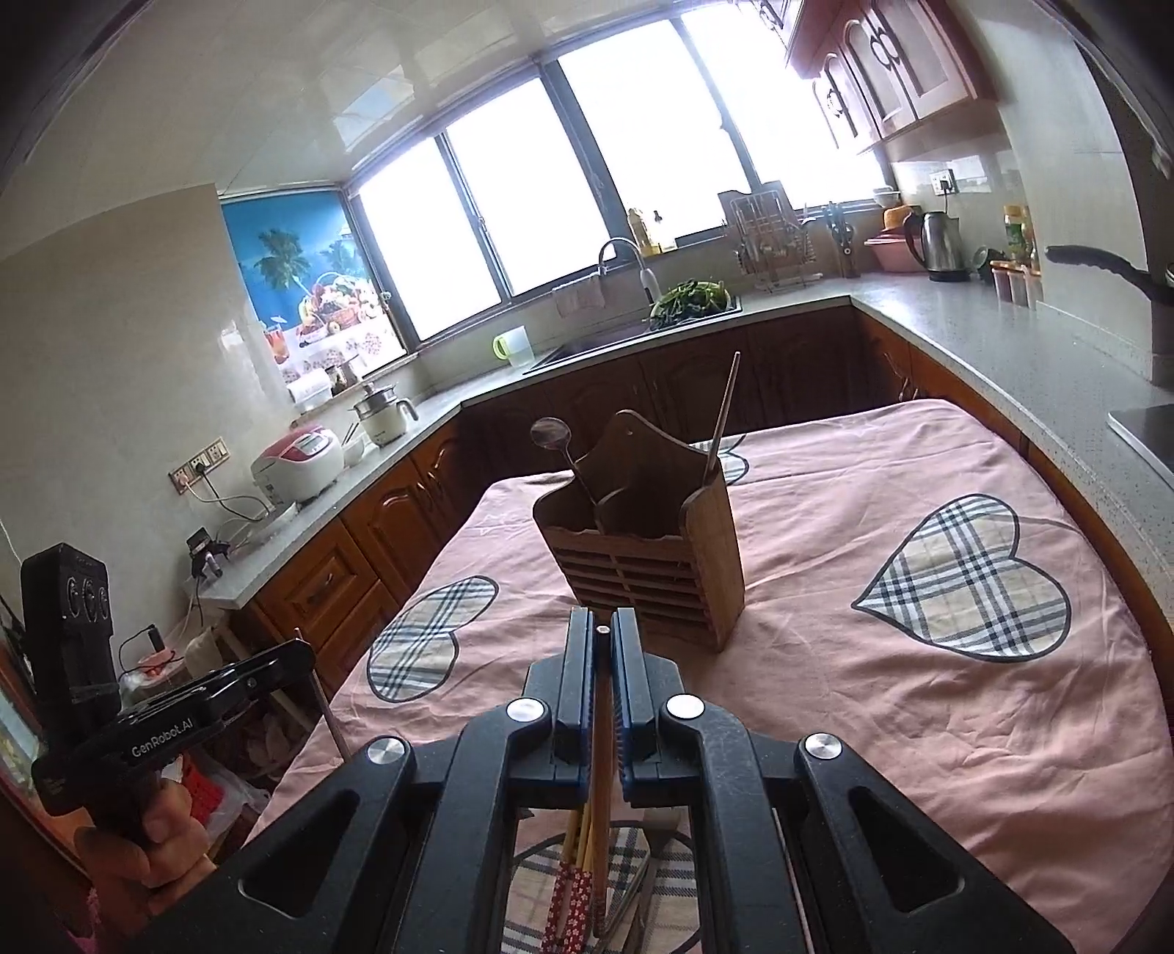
Query: Is the width of the slatted wooden utensil holder at column 654, row 548 shorter than 7 cm?
Result: No.
Query: the spot where the slatted wooden utensil holder at column 654, row 548 is: what camera-relative move (left/right, up/down, forward/back) gets the metal spoon at column 548, row 432 there?
Result: 8.3 cm right, 9.4 cm down and 7.4 cm back.
